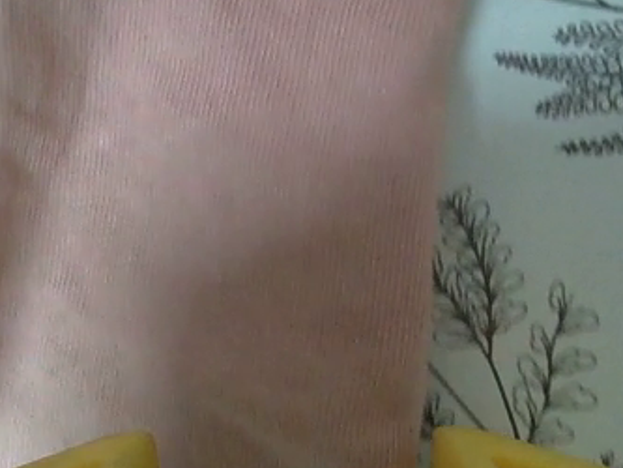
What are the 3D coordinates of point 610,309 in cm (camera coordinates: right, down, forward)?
(3.8, 1.0, 9.6)

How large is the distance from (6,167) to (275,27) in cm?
4.5

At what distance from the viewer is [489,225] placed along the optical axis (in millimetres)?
96

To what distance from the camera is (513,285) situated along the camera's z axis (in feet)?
0.319

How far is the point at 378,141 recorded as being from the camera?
95 mm

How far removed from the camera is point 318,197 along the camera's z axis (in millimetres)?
97

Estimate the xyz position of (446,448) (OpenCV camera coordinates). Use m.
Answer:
(0.016, 0.025, 0.088)

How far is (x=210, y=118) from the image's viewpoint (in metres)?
0.098

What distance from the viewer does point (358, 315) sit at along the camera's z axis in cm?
9.8

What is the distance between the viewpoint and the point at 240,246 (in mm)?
100

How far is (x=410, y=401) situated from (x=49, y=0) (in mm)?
73

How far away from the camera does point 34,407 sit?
0.362ft

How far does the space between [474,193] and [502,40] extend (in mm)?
20

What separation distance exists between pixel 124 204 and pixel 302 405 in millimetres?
37

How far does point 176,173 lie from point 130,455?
0.037m

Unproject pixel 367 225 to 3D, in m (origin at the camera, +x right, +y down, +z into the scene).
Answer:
(0.007, -0.001, 0.096)

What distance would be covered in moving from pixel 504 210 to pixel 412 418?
3.0 centimetres

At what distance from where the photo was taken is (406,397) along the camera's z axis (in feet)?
0.325
